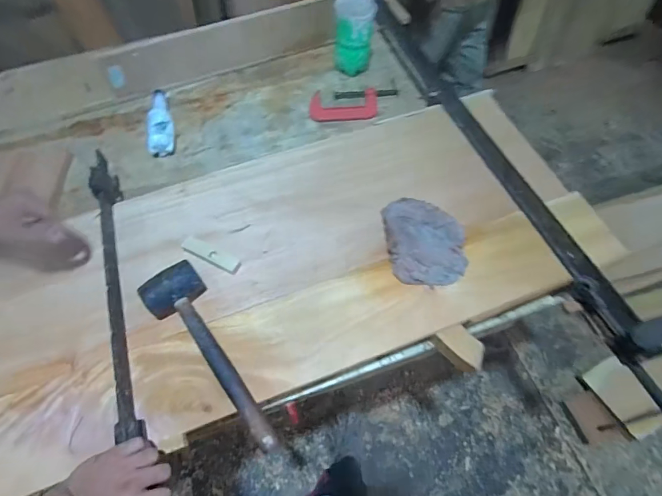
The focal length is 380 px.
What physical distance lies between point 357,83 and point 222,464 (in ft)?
4.09

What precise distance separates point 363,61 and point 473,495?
133.2 centimetres

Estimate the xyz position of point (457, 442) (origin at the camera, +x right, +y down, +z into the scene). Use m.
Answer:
(0.427, 0.660, 1.301)

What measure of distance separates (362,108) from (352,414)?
0.99 m

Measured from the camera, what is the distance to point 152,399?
1.914 feet

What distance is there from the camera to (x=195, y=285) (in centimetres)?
64.8

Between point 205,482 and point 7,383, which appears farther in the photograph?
point 205,482

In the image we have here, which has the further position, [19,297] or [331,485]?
[331,485]

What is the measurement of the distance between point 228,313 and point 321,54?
0.75 metres

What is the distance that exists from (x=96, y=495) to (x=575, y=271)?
78.9 centimetres

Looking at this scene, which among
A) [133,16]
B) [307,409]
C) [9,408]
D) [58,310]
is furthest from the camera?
[133,16]

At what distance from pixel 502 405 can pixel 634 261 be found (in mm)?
739

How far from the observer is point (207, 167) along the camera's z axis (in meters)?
0.88

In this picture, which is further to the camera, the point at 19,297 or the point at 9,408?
the point at 19,297

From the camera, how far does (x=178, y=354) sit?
60.6 cm

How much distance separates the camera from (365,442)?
1.29m

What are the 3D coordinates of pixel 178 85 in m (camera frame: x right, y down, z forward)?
(-0.388, -0.413, 0.975)

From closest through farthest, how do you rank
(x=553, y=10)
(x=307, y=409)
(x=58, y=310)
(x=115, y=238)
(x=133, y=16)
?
(x=58, y=310)
(x=115, y=238)
(x=307, y=409)
(x=133, y=16)
(x=553, y=10)

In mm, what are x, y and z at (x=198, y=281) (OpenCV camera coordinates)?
(-230, 58, 654)

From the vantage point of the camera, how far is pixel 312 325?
0.65 m

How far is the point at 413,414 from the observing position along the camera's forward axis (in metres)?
1.34

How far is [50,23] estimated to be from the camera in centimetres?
149.8

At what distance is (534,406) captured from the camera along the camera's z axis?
1364 millimetres
